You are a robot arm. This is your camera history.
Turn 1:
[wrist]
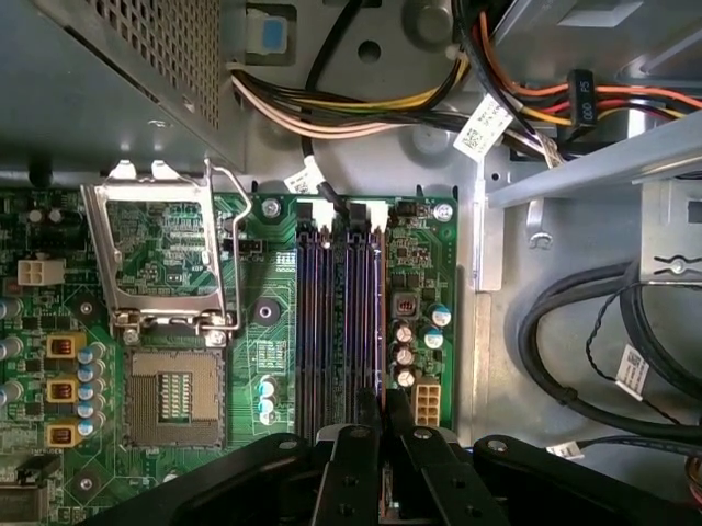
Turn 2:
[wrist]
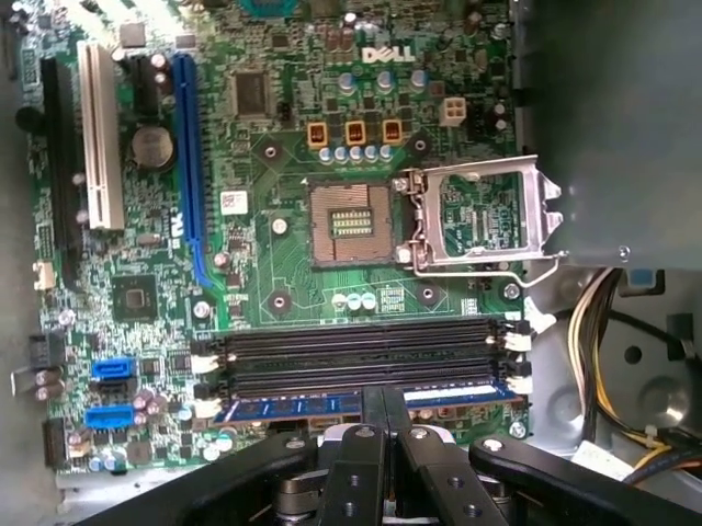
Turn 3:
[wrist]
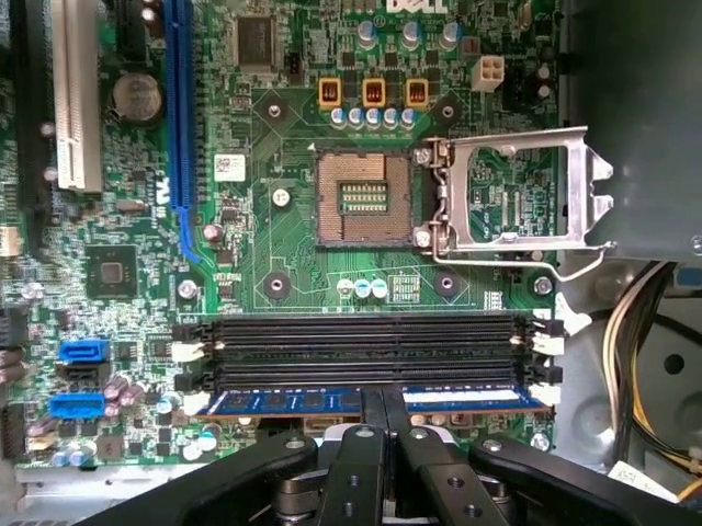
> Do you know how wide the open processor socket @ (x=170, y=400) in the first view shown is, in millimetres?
40
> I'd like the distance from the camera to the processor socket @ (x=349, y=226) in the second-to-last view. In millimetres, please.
218
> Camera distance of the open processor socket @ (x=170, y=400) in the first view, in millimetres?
182
